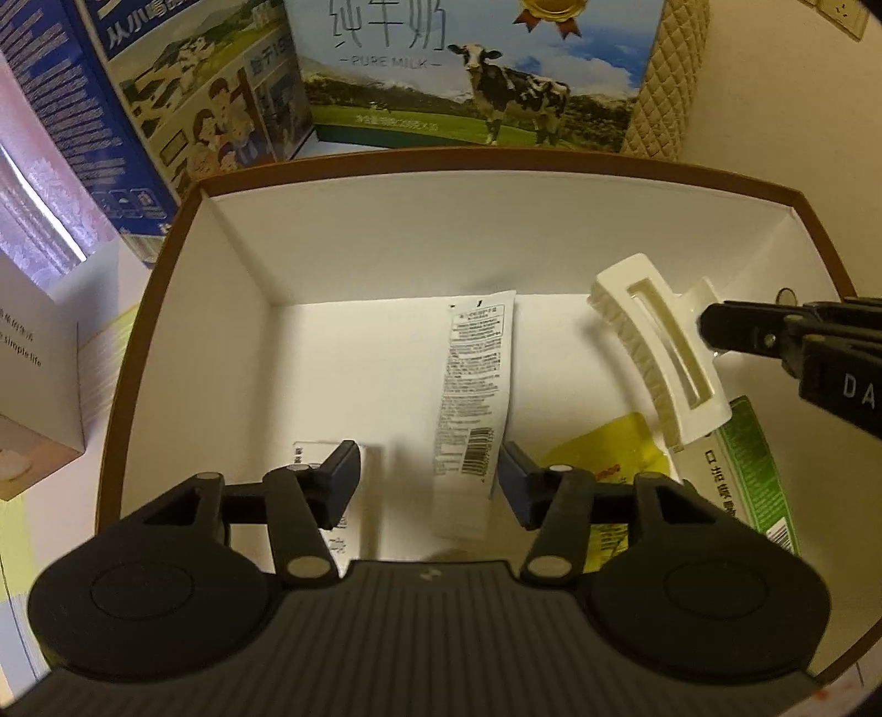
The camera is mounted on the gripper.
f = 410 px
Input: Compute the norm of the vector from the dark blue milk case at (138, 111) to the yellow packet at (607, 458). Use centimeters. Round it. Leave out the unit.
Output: 32
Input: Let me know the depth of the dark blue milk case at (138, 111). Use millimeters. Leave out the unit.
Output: 154
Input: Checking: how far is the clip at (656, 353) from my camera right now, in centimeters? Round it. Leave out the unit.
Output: 15
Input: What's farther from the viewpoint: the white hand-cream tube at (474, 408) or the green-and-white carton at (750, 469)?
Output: white hand-cream tube
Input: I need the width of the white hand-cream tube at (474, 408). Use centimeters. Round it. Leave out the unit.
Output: 4
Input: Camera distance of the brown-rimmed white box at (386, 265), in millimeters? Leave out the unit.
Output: 231
